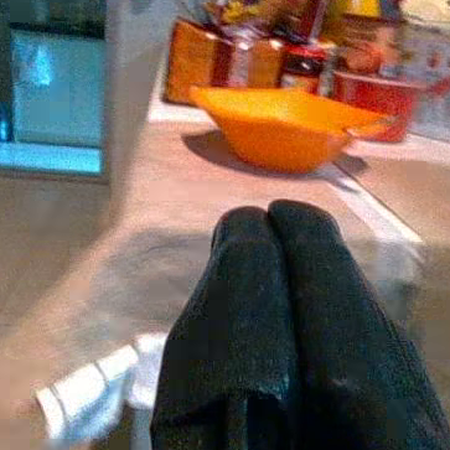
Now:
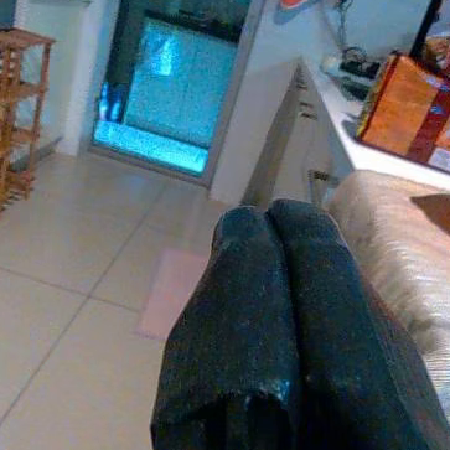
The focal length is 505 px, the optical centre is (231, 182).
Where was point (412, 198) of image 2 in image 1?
[182, 136]
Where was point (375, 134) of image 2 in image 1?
[175, 92]
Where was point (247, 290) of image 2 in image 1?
on the gripper
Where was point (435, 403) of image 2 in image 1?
on the gripper
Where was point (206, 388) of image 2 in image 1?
on the gripper
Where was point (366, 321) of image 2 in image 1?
on the gripper
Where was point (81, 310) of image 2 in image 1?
out of view
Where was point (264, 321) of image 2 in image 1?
on the gripper
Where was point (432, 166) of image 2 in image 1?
hidden
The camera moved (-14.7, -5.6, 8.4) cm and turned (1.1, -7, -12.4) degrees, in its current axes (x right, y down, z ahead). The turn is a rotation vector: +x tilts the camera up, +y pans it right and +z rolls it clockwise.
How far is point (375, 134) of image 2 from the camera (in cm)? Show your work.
Same point in image 1: (175, 92)
Lens distortion: small
Without the rotation = (175, 92) rotated by (-1.1, 7, 12.4) degrees = (256, 99)
Disparity in x = 256 - 375 = -119 px
Pixels from centre = 256 - 231 = 25 px
Depth = (focal length * move right - pixels from centre * move ahead) / disparity = (505 * (-14.7) - 25 * 8.4) / (-119) = (-7423.5 - 210) / (-119) = -7633.5 / (-119) = 64.1 cm
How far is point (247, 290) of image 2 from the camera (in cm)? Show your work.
Same point in image 1: it moves with the camera, so can't triangulate
Estimated depth ≈ 6.5 cm
